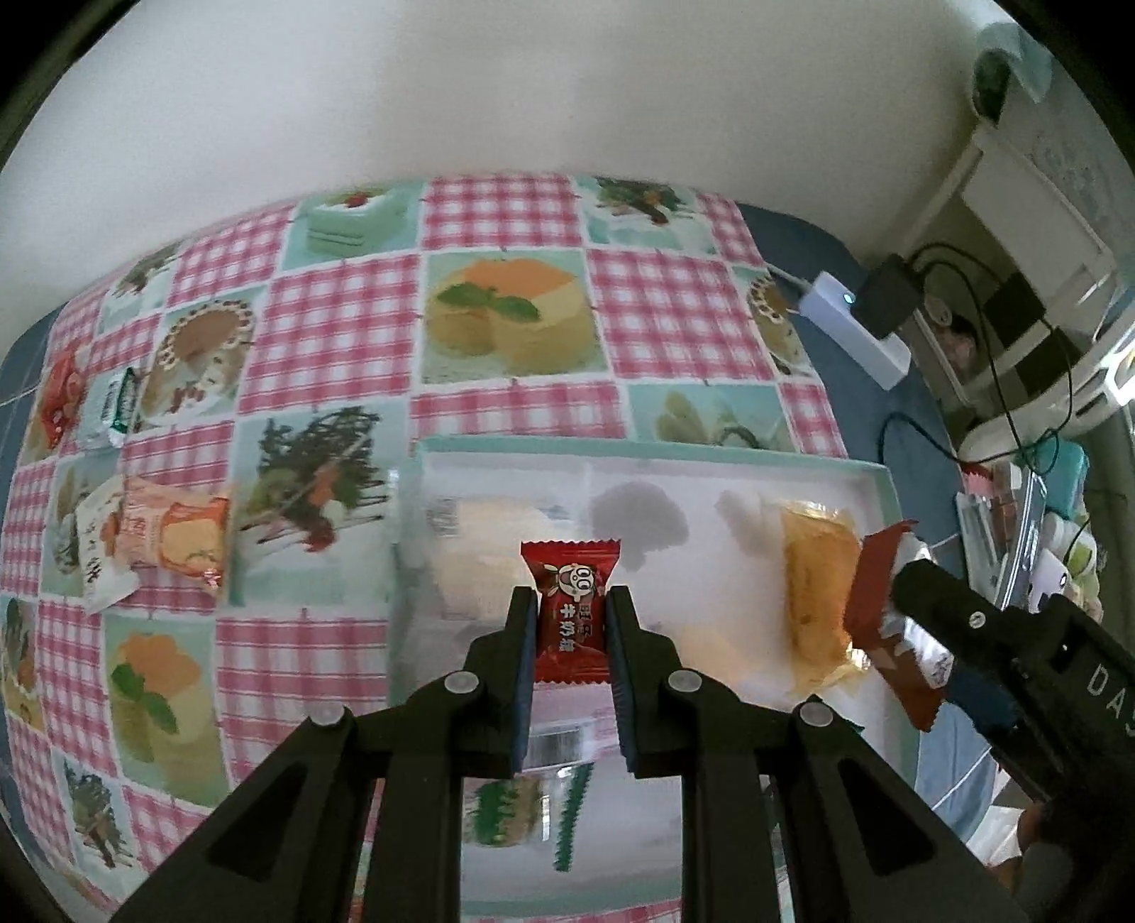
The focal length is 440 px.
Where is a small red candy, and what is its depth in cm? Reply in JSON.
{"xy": [572, 613], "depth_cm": 11.1}
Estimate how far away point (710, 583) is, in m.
0.216
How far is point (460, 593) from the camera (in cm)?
16.1
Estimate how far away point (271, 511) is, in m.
0.200
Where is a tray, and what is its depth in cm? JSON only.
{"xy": [880, 474], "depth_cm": 23.3}
